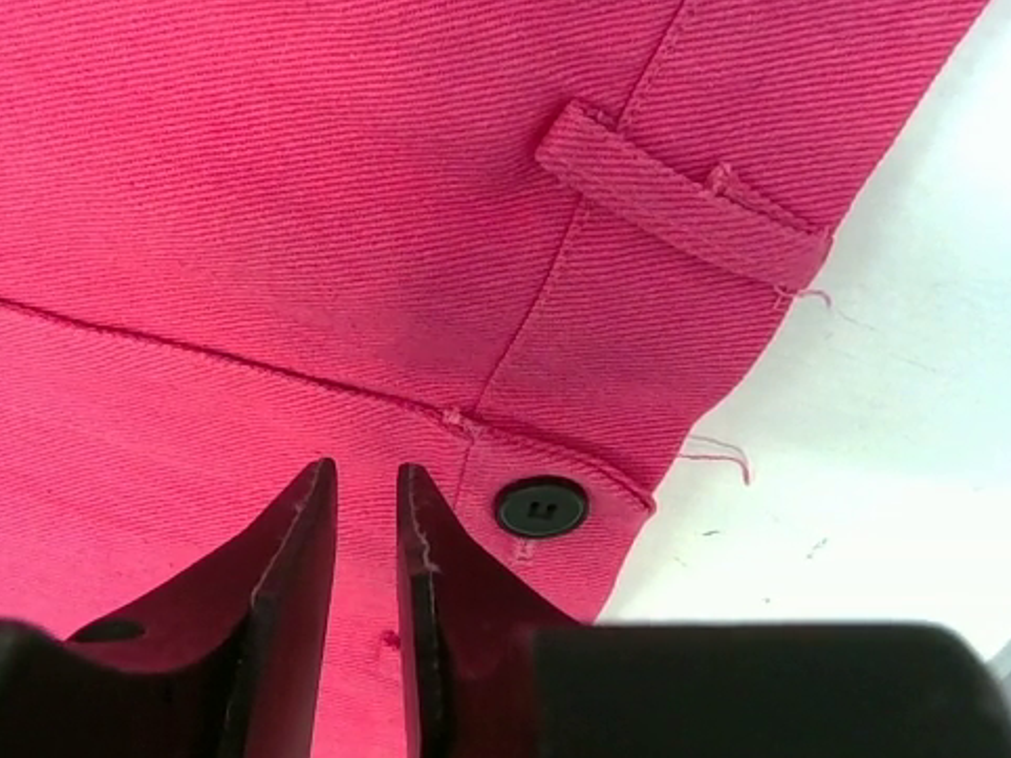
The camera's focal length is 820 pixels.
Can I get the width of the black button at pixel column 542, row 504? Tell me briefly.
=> Close to 0.021m.
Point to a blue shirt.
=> I'd need a view that shows the blue shirt, and this one doesn't.
